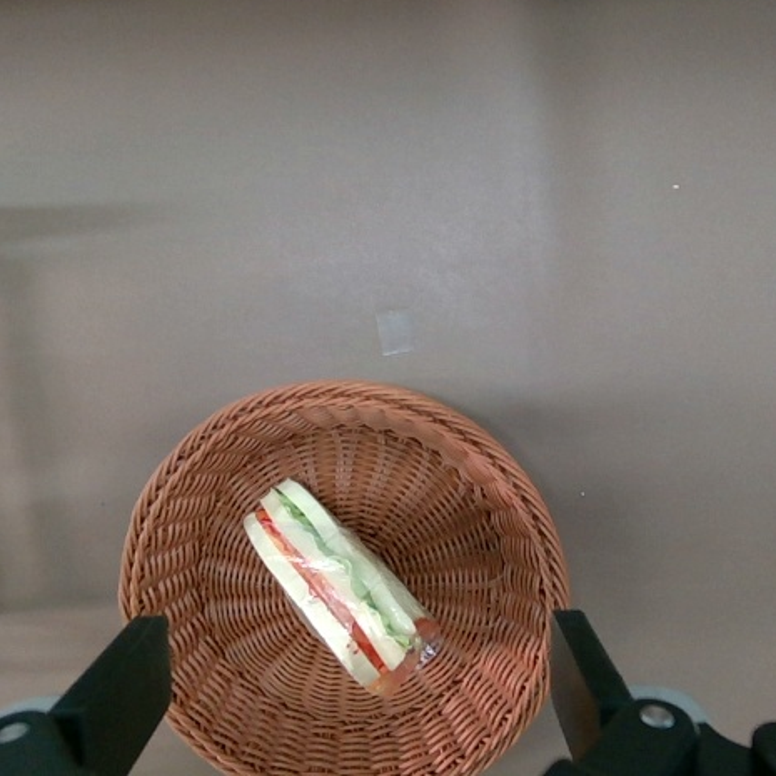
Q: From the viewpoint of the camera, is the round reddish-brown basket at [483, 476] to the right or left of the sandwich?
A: right
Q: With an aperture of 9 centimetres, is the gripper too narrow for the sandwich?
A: no
